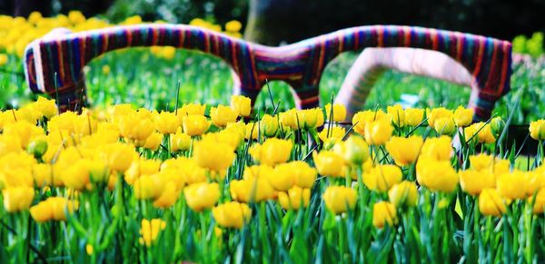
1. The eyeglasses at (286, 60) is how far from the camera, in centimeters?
Close to 408.0 centimeters.
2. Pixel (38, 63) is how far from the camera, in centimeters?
Close to 379.5 centimeters.
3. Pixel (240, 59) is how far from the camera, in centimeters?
Close to 404.7 centimeters.
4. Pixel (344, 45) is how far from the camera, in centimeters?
Close to 416.3 centimeters.
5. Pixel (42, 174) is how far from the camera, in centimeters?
Close to 254.8 centimeters.
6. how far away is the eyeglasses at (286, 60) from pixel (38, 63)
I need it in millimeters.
774 millimeters or so.
